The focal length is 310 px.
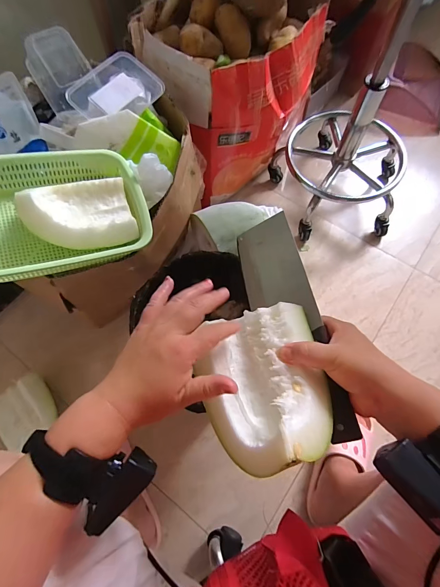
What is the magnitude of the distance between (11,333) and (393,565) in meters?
0.863

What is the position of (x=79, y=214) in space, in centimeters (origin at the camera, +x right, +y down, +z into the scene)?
(-24.4, -13.8, 54.3)

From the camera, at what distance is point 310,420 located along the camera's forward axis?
0.936ft

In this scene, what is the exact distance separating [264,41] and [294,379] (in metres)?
0.803

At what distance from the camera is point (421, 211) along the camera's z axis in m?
0.889

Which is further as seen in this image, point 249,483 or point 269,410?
point 249,483

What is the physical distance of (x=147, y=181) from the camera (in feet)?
1.840

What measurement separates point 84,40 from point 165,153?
0.437 metres

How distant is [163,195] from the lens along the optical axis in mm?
582

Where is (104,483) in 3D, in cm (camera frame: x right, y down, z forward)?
(-10.1, 16.6, 27.2)

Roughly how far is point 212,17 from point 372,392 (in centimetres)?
83.1

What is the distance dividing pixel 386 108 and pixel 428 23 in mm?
682

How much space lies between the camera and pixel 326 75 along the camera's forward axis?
3.386ft

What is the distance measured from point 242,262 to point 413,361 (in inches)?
22.02

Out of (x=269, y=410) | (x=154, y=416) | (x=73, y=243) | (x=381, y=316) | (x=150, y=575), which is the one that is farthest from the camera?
(x=381, y=316)

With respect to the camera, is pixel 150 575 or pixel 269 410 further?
pixel 150 575

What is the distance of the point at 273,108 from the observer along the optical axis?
694mm

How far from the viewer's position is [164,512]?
64.2 centimetres

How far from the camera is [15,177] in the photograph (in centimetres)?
55.2

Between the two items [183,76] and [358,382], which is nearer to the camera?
[358,382]

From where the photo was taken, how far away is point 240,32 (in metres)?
0.693

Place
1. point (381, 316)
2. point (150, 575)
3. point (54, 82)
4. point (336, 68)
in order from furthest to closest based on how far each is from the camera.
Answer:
1. point (336, 68)
2. point (381, 316)
3. point (54, 82)
4. point (150, 575)

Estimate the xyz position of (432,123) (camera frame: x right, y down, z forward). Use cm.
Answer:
(71.2, -57.0, 104.6)
